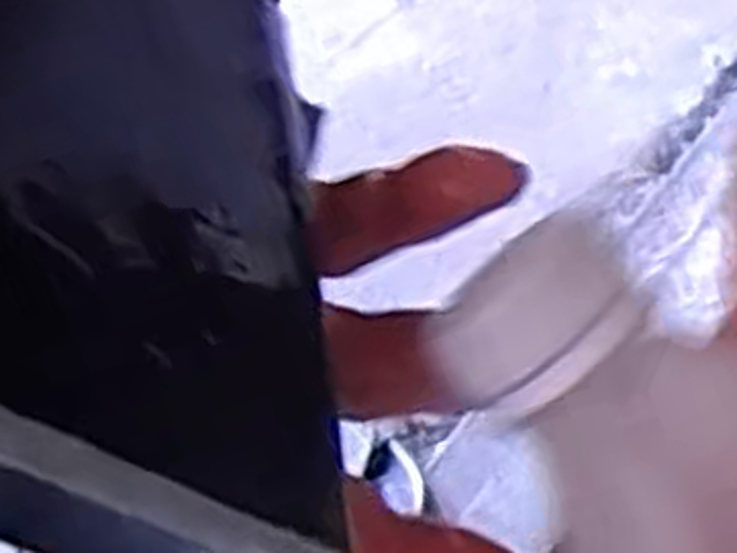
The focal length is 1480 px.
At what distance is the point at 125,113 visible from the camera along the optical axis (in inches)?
8.90

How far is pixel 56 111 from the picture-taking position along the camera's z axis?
0.712ft

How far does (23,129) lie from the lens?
210 mm

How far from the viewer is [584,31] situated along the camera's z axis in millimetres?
1279

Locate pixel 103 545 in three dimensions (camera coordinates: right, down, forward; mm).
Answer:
(-33, 33, 182)

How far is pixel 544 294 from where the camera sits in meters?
0.218

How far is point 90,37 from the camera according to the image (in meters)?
0.235

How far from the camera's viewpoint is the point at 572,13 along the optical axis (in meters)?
1.290

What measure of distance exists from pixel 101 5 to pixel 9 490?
100 millimetres

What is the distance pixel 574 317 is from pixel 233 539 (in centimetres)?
6.2

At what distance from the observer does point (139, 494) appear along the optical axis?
0.179 meters

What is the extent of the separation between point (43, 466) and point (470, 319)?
76mm

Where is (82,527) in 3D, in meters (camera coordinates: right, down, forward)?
(-0.035, 0.031, 0.180)

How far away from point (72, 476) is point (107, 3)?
99 mm

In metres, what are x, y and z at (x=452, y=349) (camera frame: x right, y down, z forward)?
(0.013, 0.011, 0.228)

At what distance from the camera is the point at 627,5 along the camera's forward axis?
1.292 metres
